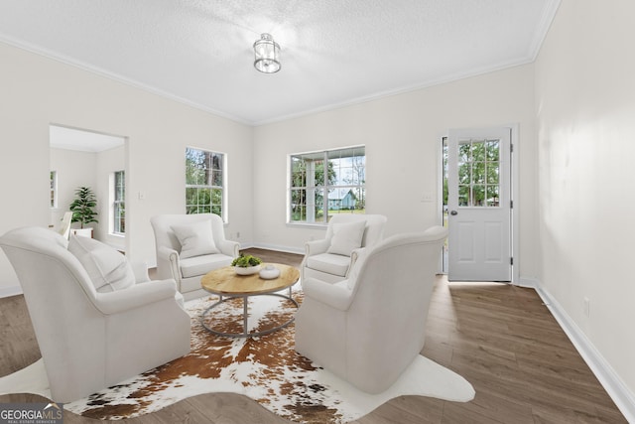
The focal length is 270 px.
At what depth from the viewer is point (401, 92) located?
4.58 meters

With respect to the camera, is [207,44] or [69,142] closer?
[207,44]

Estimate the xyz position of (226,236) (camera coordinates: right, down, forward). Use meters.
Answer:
(-1.98, 0.54, 5.94)

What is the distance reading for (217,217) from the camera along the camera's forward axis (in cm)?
394

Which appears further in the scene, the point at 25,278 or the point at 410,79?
the point at 410,79

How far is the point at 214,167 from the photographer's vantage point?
5.91 meters

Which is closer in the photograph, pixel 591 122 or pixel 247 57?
pixel 591 122

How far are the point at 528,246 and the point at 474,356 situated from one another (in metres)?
2.48

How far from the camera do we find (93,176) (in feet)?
25.7

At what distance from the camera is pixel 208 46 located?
3.33 meters

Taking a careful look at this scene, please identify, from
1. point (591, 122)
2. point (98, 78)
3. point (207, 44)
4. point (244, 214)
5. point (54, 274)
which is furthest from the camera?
point (244, 214)

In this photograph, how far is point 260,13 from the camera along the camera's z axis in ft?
9.06

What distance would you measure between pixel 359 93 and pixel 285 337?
4151 mm

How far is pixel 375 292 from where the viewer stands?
1.47 meters

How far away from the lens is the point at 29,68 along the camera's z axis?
11.0 ft

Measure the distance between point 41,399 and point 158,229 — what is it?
200cm

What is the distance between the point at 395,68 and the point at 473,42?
3.23ft

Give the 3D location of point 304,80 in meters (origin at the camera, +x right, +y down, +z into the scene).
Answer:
(-0.21, -2.08, 4.33)

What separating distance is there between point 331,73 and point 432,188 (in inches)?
91.7

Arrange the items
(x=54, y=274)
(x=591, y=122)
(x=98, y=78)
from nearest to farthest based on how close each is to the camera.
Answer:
1. (x=54, y=274)
2. (x=591, y=122)
3. (x=98, y=78)

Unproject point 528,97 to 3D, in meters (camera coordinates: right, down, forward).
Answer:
(2.84, -1.54, 3.68)

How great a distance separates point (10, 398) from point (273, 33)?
367 cm

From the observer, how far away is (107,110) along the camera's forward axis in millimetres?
4062
